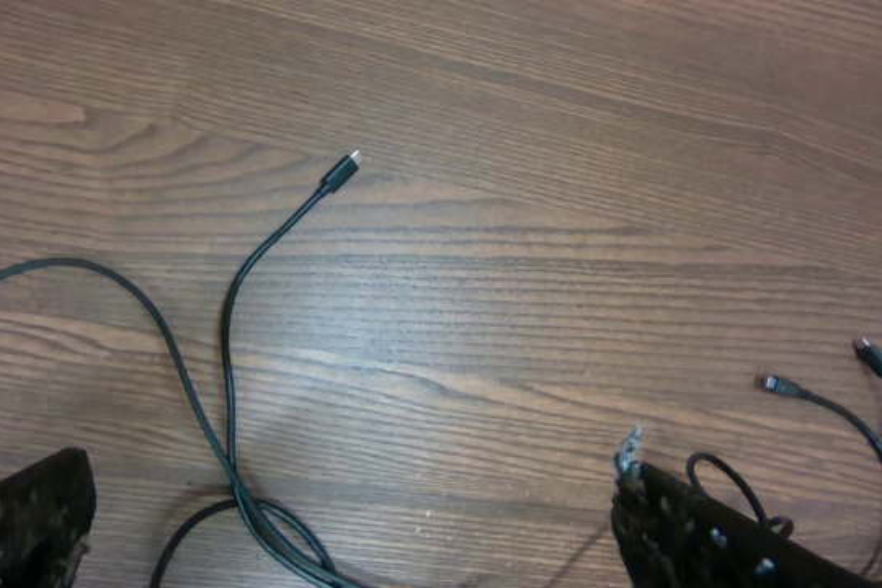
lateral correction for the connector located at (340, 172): left
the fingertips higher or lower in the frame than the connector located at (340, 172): lower
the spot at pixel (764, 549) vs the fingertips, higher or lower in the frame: lower
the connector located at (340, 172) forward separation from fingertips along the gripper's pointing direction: 262 millimeters
